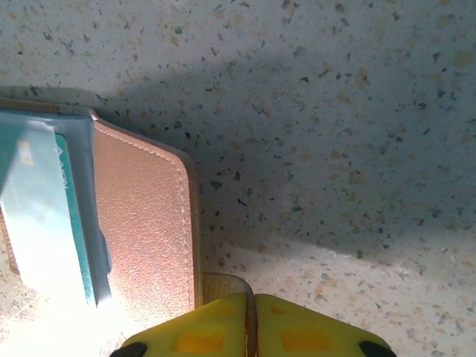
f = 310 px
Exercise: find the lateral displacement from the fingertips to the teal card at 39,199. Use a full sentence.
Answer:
Relative to the jaws, the side-to-side position of the teal card at 39,199 is 0.095 metres to the left.
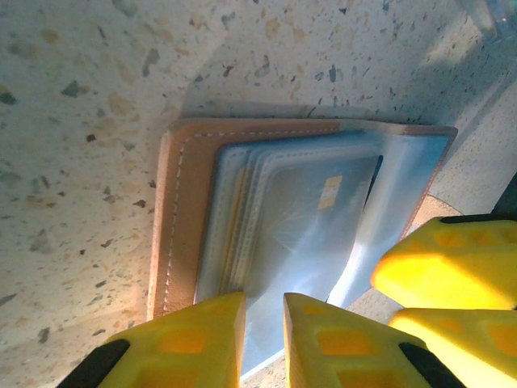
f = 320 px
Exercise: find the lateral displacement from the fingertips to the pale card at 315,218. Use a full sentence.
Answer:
Relative to the jaws, the side-to-side position of the pale card at 315,218 is 0.017 metres to the right.
